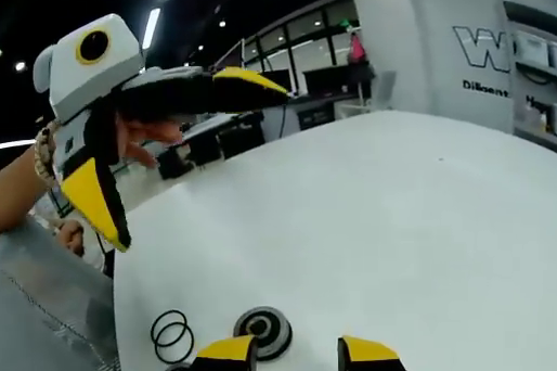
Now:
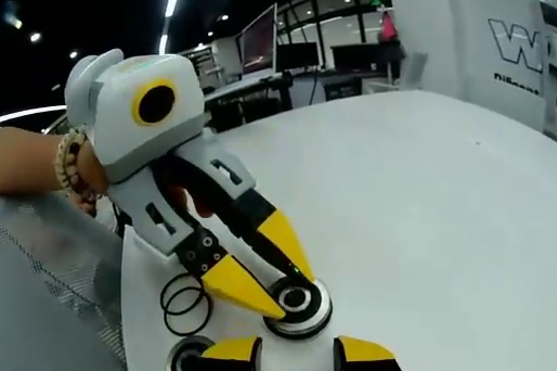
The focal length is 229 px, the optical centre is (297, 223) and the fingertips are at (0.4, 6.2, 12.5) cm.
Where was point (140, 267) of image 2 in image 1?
[131, 304]
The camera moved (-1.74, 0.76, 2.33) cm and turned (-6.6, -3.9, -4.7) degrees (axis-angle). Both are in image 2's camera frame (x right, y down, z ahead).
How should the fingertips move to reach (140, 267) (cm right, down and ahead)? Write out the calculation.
Same point in image 1: (131, 304)
Lens distortion: too large to triangulate
Estimated depth ≈ 19.8 cm
Right of the camera ≈ -16.6 cm
Down from the camera ≈ 4.6 cm
Offset = (right, down, depth) - fingertips = (-16.6, 4.6, 19.8) - (0.4, 6.2, 12.5) = (-17.0, -1.6, 7.3) cm
Between the fingers? no
